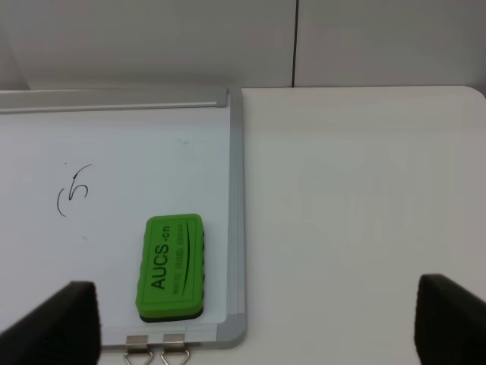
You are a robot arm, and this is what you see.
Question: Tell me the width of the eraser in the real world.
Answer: approximately 58 mm

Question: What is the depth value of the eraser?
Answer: approximately 424 mm

